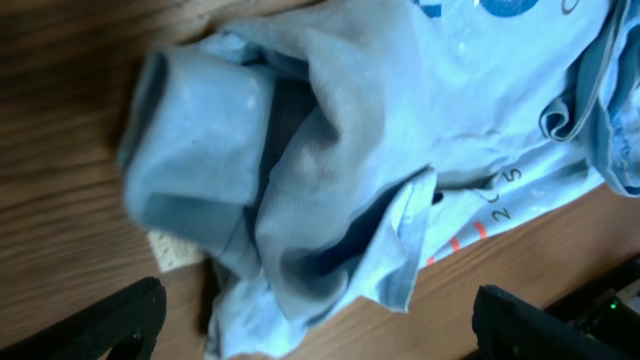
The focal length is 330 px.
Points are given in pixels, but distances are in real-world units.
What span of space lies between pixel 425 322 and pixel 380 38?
0.929 feet

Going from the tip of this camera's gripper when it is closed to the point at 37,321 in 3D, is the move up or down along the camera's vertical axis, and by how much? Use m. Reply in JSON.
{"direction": "down", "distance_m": 0.033}

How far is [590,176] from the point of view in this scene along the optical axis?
0.831 ft

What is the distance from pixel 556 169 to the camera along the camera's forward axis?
252 mm

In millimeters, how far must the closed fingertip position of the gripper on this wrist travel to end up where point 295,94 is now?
76

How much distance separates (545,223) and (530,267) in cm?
6.5

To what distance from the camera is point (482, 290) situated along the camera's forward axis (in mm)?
92

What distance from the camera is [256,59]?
0.125 metres

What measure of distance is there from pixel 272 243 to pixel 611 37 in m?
0.229

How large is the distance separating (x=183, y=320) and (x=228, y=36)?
0.527ft

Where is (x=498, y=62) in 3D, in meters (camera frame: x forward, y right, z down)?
(0.176, 0.097, -0.065)

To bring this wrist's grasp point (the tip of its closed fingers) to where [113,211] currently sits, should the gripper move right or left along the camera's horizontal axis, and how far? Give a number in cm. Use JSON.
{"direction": "left", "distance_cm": 9.1}

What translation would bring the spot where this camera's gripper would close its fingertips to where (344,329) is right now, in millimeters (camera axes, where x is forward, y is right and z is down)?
(168, 20, 87)

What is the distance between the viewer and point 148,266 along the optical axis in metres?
0.162

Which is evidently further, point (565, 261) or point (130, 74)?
point (565, 261)

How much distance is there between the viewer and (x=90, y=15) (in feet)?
0.356

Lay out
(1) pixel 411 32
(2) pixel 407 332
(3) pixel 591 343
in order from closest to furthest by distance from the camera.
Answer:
(3) pixel 591 343, (1) pixel 411 32, (2) pixel 407 332

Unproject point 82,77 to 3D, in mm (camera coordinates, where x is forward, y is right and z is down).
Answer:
(116, -86, -37)

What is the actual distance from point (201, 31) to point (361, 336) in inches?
10.22

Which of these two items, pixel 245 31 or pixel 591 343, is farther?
pixel 245 31

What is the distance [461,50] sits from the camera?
16.3cm

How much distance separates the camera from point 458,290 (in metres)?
0.313

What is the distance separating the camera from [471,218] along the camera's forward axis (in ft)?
0.772

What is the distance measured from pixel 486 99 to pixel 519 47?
31mm

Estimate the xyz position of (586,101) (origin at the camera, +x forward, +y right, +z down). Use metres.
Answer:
(0.206, 0.170, -0.051)

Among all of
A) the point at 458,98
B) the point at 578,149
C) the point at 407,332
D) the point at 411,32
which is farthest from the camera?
the point at 407,332

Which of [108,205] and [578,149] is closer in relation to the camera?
[108,205]
